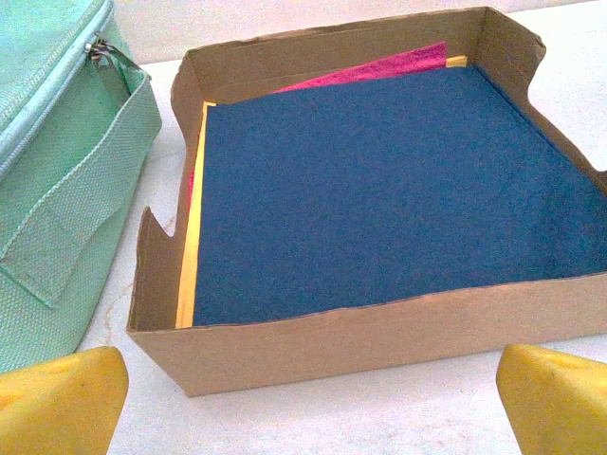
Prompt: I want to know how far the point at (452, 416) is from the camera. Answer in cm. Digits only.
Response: 14.1

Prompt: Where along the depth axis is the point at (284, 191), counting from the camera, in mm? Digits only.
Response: 210

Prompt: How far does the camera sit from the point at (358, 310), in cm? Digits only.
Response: 11.1

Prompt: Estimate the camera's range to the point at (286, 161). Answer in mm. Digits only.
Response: 225

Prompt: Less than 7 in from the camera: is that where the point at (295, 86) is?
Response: no

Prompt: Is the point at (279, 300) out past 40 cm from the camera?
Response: no

